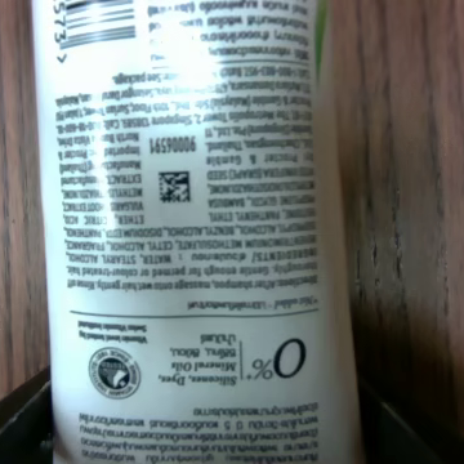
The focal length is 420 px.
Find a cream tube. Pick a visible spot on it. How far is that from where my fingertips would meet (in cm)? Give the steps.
Where the fingertips would meet: at (205, 383), depth ≈ 9.5 cm
Cream tube: at (203, 342), depth ≈ 6.0 cm
Ahead = object depth - fingertip depth = 6.0 - 9.5 = -3.5 cm
Right of the fingertips ≈ 0.0 cm
Down from the fingertips ≈ -1.9 cm
Distance = √(ahead² + right² + down²) = √((-3.5)² + 0.0² + (-1.9)²) = 4.0 cm
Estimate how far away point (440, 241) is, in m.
0.092
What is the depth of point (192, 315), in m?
0.060
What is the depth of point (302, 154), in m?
0.064
